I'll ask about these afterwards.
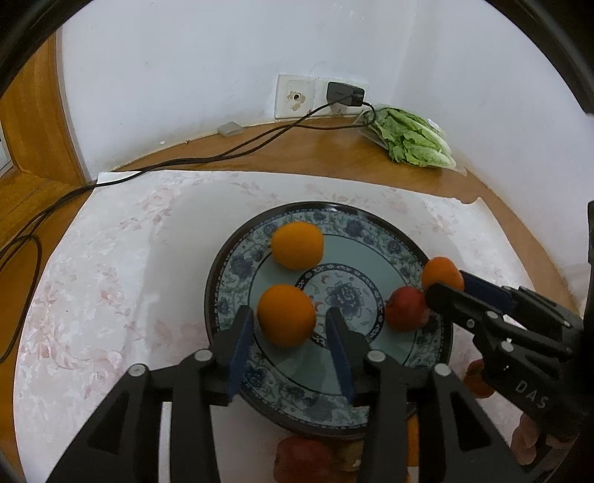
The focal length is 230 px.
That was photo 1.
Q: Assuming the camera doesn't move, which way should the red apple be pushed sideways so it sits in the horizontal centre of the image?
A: left
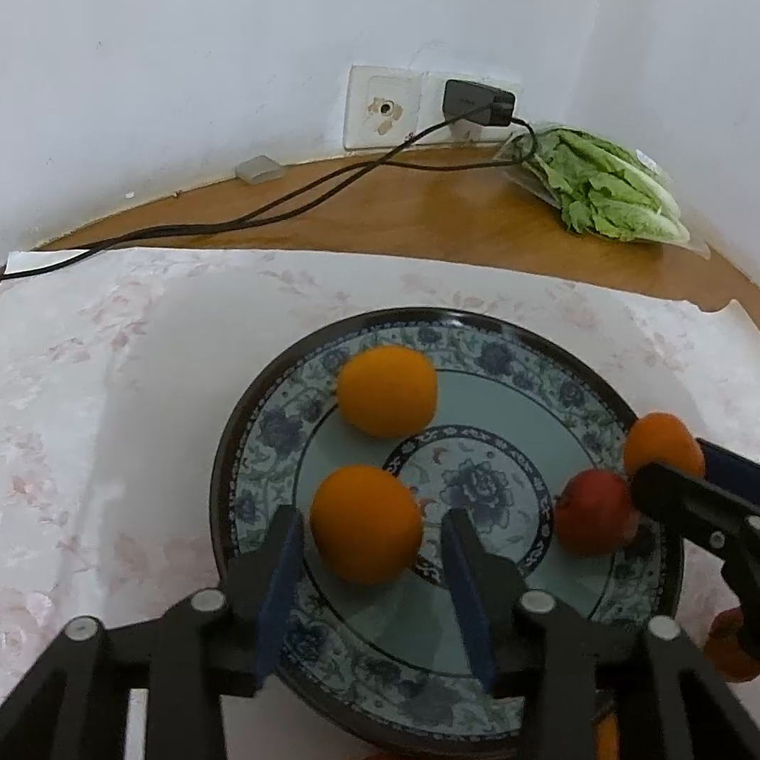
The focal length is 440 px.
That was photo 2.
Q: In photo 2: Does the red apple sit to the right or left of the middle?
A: right
